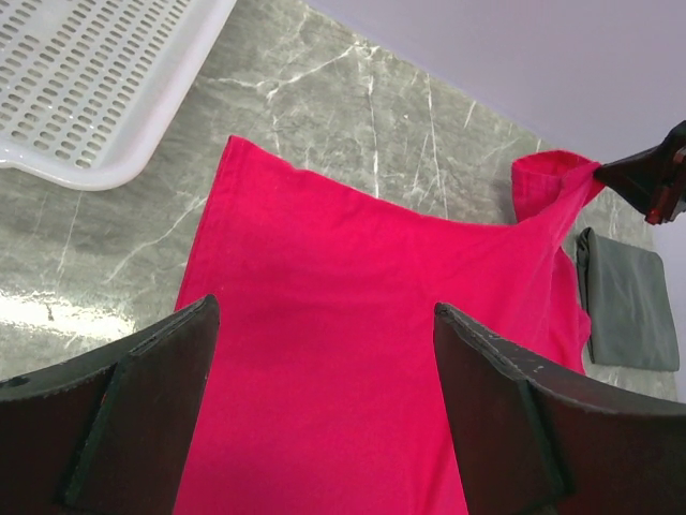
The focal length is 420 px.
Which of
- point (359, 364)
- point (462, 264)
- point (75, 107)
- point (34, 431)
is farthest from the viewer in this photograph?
point (462, 264)

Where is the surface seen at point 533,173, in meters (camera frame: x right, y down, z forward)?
(0.248, -0.112, 0.539)

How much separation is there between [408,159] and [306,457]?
1.206ft

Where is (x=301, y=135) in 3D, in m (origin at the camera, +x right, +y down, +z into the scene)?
(-0.044, -0.138, 0.467)

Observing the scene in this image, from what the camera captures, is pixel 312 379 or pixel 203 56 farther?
pixel 312 379

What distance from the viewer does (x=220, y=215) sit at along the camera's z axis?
0.40 metres

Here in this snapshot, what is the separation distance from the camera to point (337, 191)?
468 mm

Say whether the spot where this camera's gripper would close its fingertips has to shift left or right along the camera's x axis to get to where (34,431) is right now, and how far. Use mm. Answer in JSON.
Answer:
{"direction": "left", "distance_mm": 40}

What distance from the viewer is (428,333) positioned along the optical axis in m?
0.48

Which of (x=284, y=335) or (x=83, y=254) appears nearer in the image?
(x=83, y=254)

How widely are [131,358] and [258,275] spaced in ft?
1.01

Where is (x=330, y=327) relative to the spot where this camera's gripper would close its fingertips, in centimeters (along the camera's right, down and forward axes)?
(-0.5, 5.0, 27.1)

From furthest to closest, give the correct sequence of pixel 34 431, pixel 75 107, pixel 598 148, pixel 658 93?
pixel 598 148 → pixel 658 93 → pixel 75 107 → pixel 34 431

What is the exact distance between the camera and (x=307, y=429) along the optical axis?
383 millimetres

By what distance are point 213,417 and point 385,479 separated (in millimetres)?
181

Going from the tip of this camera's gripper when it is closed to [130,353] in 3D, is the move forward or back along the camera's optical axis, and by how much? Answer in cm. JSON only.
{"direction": "back", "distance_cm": 5.6}

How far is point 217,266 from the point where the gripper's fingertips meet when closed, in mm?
255

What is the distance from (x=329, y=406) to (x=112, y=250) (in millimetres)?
237

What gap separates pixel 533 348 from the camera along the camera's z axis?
541mm

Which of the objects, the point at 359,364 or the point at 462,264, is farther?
the point at 462,264

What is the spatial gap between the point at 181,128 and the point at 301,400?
0.925ft

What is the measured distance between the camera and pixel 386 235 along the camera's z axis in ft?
1.59

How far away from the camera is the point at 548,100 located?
632 mm

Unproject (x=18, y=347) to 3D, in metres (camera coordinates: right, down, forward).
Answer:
(-0.232, 0.062, 0.299)

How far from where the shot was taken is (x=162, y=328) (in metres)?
0.11

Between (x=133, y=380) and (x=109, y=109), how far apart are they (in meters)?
0.36

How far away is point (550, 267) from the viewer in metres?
0.55
